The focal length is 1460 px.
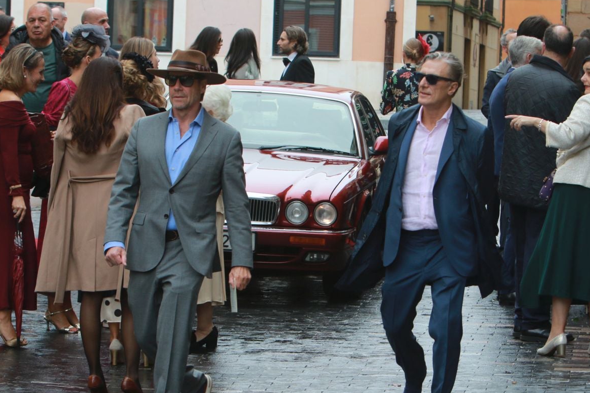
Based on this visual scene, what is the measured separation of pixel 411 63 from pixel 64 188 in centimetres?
781

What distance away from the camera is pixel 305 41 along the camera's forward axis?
50.4 ft

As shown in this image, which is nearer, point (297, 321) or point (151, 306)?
point (151, 306)

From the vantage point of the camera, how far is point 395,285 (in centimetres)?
723

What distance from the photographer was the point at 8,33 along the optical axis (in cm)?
1404

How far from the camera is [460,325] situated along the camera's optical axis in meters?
7.04

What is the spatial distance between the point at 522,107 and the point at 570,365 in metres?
1.88

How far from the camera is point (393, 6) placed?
32562mm

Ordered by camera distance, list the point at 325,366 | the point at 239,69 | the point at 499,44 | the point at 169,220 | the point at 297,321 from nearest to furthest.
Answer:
the point at 169,220 < the point at 325,366 < the point at 297,321 < the point at 239,69 < the point at 499,44

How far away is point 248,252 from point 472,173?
122 centimetres

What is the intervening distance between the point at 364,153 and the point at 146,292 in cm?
603

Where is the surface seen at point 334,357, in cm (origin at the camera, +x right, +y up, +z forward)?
(25, -102, 919)

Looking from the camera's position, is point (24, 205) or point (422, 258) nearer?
point (422, 258)

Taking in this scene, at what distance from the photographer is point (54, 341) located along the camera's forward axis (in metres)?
9.64

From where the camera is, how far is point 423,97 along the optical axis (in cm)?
723

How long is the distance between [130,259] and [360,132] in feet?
20.3

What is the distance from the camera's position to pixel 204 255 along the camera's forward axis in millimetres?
6671

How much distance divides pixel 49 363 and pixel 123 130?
5.46ft

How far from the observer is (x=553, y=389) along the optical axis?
26.5 feet

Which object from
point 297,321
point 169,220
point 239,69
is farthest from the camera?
point 239,69

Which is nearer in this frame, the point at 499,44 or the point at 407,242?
the point at 407,242

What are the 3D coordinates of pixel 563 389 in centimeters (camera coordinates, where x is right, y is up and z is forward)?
(150, -108, 807)

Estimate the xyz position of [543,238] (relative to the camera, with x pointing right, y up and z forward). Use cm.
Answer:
(158, -27, 926)
